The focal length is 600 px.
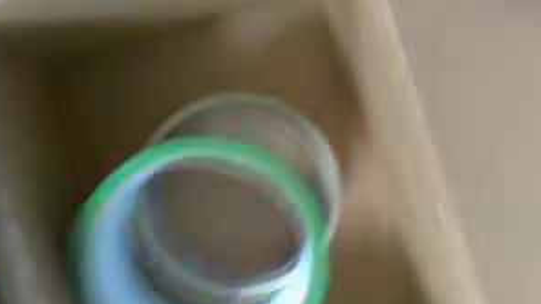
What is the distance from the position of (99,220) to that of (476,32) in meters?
0.154

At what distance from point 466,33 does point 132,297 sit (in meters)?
0.168

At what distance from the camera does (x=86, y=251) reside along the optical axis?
22.1 centimetres

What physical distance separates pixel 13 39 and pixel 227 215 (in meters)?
0.118

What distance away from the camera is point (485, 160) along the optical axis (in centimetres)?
20.2

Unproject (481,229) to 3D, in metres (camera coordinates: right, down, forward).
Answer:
(0.072, 0.026, 0.195)

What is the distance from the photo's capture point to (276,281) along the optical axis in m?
0.274

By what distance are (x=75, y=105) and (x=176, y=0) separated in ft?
0.253

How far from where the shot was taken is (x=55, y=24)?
0.739ft

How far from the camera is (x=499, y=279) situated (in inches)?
7.64

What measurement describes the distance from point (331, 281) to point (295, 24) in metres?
0.124

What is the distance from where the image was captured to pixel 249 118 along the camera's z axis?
0.933 ft

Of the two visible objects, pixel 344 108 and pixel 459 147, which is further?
pixel 344 108

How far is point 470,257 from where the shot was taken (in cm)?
19.1

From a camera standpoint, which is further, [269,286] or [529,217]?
[269,286]

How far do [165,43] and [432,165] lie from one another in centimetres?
14.7

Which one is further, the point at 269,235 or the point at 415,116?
the point at 269,235

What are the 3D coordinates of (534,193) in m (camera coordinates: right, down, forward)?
(0.097, 0.015, 0.209)

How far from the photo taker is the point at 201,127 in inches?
11.16

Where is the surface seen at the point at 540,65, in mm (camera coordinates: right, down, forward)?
(106, -34, 225)

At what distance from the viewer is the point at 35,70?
273 millimetres
